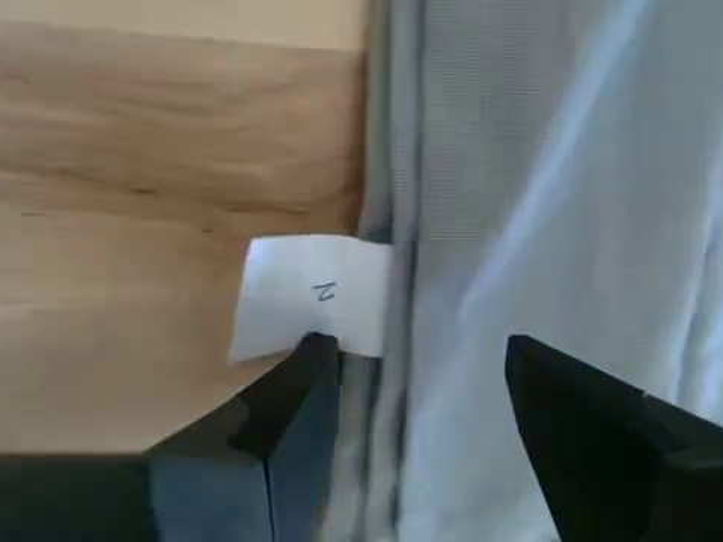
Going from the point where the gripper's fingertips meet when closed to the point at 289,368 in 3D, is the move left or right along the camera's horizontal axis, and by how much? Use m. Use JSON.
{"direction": "left", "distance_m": 0.028}

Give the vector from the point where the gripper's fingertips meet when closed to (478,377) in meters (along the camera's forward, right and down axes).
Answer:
(0.018, 0.015, 0.008)

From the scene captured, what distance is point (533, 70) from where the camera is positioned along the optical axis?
4.30 inches

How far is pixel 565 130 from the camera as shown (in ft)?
0.386

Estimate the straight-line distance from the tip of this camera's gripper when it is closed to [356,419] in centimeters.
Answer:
2.3

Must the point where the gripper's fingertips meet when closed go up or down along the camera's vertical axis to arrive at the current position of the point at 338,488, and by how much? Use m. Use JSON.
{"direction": "down", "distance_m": 0.032}

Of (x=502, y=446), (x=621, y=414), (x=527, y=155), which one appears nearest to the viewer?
(x=621, y=414)

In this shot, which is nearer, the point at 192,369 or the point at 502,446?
the point at 192,369

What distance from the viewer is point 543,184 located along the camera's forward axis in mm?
120

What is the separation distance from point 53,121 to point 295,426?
0.057 metres

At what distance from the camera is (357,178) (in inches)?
3.84

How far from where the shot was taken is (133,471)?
3.4cm

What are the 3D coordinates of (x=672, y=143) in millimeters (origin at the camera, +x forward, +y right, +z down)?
(139, 92, -38)

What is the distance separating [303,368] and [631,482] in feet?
0.170

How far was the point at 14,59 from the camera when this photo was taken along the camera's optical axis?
0.232 ft

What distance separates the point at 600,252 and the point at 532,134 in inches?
1.86

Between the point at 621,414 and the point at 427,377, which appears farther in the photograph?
the point at 427,377

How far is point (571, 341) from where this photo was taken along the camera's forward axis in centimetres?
14.2

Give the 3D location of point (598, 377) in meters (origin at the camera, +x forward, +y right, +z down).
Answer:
(0.081, 0.040, 0.018)

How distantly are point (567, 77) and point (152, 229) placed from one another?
0.316 feet

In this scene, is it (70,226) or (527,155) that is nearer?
(70,226)

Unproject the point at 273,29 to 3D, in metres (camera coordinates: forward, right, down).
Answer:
(0.083, -0.015, -0.041)

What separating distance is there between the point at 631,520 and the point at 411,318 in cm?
6.0

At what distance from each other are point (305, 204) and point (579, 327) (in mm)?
95

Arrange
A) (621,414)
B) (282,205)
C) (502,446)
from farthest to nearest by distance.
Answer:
1. (502,446)
2. (282,205)
3. (621,414)

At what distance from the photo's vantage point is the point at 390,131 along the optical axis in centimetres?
9.8

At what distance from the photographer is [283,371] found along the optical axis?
0.083 m
